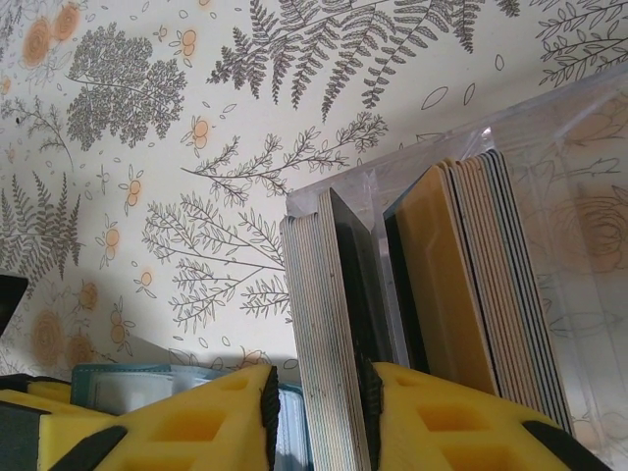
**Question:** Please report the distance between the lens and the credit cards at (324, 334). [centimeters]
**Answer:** 10.0

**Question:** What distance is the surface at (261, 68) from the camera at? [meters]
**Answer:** 0.201

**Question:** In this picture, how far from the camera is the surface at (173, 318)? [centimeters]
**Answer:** 21.7

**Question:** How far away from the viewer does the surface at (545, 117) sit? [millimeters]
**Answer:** 138

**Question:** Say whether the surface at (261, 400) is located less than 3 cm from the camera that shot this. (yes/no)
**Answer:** no

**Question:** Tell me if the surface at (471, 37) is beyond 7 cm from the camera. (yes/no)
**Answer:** yes

